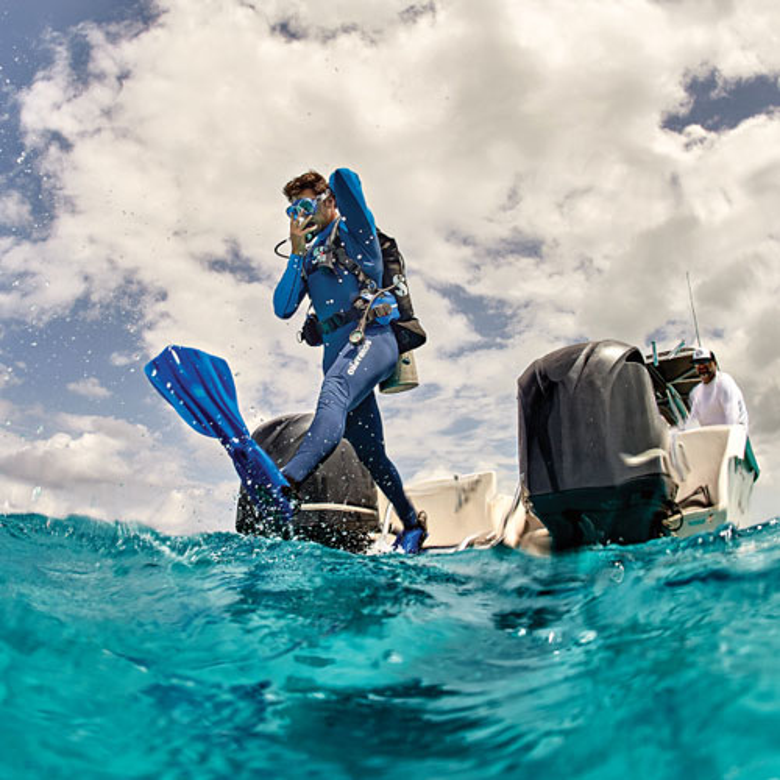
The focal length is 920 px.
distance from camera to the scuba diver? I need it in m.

3.90 metres

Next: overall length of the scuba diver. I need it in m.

1.61 metres

